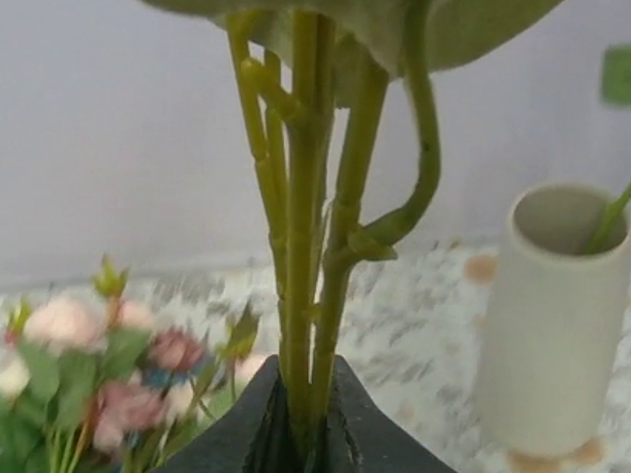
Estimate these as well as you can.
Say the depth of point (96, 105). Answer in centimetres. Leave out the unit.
59
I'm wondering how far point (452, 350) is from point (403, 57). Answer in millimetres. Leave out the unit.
539
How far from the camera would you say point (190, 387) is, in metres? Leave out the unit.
0.53
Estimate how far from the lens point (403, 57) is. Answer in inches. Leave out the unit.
3
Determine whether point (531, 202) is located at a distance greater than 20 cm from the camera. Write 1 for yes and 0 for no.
1
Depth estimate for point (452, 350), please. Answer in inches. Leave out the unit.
23
